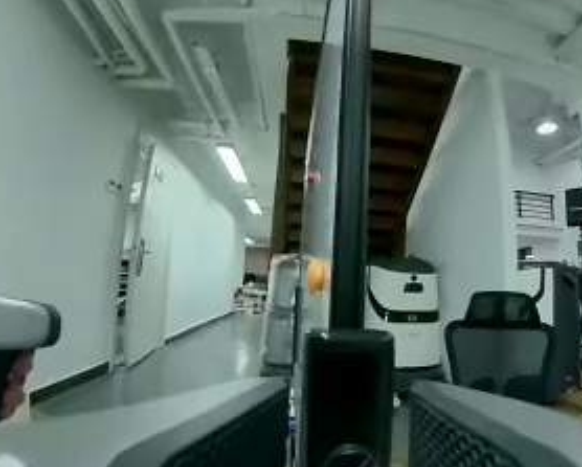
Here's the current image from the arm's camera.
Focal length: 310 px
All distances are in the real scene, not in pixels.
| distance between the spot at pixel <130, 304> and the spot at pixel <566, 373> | 3.64 meters. |
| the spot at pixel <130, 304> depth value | 2.79 meters. |
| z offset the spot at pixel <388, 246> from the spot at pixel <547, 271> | 1.47 meters. |
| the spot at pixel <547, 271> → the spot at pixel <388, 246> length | 1.68 meters. |
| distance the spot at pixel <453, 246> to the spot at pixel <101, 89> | 2.95 meters. |
